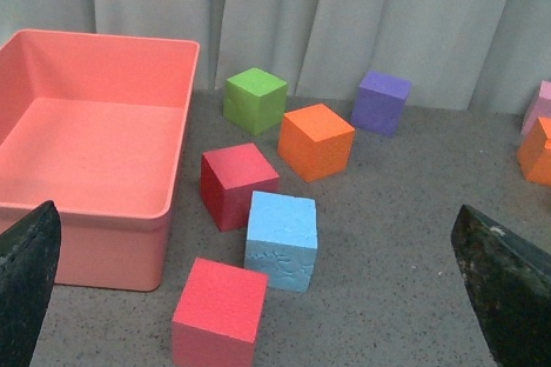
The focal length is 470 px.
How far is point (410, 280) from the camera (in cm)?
44.0
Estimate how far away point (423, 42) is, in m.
0.662
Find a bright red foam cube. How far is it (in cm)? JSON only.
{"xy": [219, 309], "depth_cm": 33.5}
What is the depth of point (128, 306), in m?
0.399
